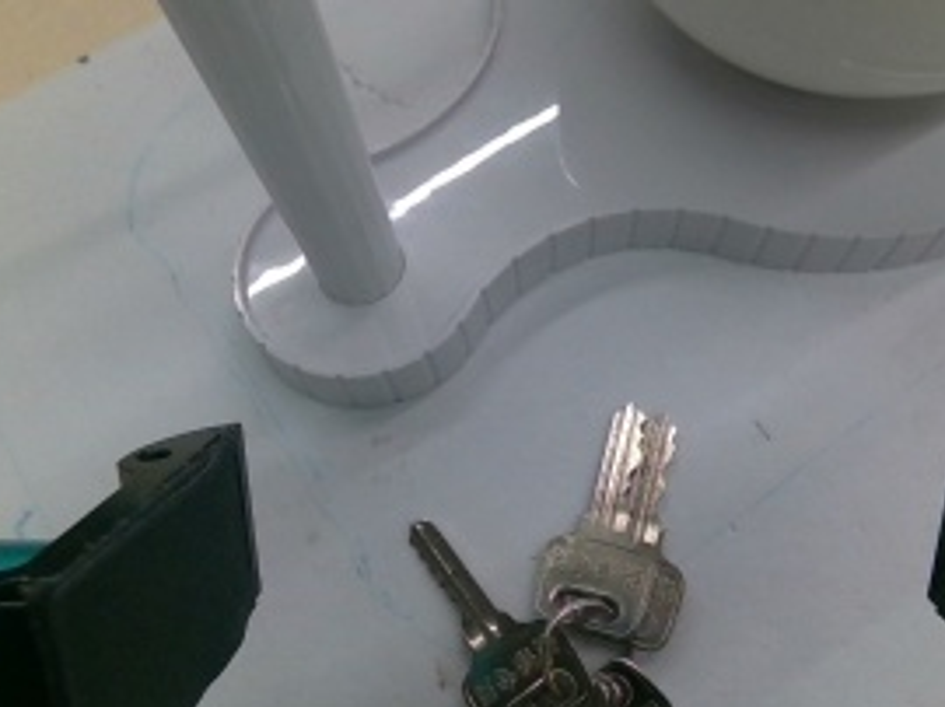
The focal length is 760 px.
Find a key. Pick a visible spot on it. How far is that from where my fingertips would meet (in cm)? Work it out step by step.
Where the fingertips would meet: pixel (583, 470), depth ≈ 11.4 cm
Key: pixel (603, 561), depth ≈ 16.4 cm
Ahead = object depth - fingertip depth = 16.4 - 11.4 = 5.0 cm
Right of the fingertips ≈ 0.9 cm
Down from the fingertips ≈ 2.3 cm
Straight-line distance = √(ahead² + right² + down²) = √(5.0² + 0.9² + 2.3²) = 5.6 cm
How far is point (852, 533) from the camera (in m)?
0.17
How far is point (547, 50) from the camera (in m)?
0.19
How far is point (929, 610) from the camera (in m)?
0.16
